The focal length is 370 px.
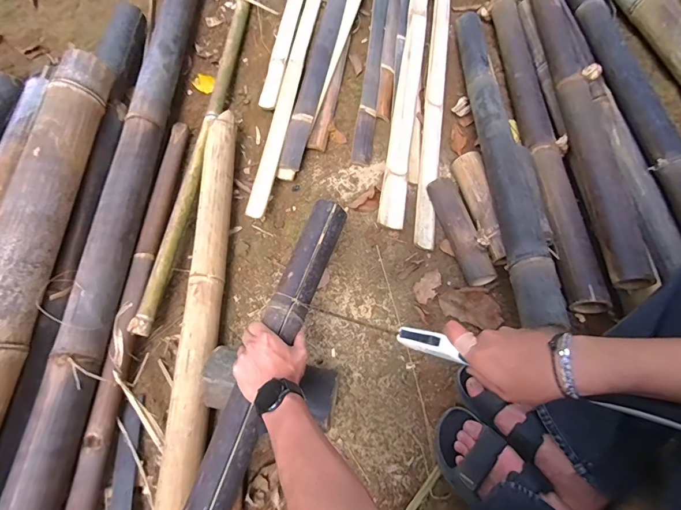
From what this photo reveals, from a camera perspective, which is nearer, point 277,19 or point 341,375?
point 341,375

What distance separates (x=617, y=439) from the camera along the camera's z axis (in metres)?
0.498

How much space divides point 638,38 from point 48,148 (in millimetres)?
1391

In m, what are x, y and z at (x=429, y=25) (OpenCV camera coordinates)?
(0.253, -0.650, 1.052)

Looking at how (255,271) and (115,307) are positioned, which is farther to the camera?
(255,271)

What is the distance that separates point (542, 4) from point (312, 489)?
116.4 cm

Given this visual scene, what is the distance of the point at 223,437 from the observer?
1.662 ft

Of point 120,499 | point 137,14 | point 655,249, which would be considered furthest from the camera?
point 137,14

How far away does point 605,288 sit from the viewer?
67.7cm

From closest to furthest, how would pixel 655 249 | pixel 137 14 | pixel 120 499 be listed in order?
pixel 120 499 < pixel 655 249 < pixel 137 14

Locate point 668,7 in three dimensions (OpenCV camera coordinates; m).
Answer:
(0.806, -0.609, 0.913)

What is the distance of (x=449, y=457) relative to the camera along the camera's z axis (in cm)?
59.6

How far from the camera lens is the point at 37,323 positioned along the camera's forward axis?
620 millimetres

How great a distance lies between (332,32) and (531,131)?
555mm

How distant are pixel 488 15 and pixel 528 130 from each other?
1.423 feet

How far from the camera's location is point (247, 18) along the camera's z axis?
1025mm

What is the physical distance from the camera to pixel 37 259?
62.4cm

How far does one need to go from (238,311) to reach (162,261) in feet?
0.577

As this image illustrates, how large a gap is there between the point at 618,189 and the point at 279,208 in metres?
0.685

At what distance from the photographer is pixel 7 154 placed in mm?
731

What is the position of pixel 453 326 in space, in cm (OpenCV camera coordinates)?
(12.7, 8.0, 41.5)

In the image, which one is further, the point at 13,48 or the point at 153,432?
the point at 13,48

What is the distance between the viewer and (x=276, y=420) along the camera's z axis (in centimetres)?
45.0
